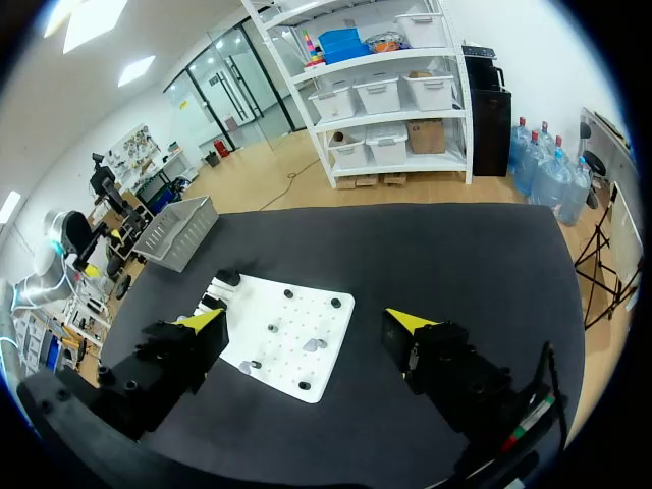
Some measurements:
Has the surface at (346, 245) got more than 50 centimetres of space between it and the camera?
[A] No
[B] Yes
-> [A] No
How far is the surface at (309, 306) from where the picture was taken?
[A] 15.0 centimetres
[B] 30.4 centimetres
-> [B] 30.4 centimetres
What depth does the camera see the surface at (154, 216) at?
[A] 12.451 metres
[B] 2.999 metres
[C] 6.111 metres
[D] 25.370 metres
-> [B] 2.999 metres
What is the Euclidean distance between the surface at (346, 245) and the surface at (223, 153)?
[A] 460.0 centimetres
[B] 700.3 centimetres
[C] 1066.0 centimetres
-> [A] 460.0 centimetres
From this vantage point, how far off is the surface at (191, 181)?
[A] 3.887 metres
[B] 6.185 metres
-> [A] 3.887 metres
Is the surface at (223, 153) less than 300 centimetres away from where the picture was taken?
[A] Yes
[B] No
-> [B] No
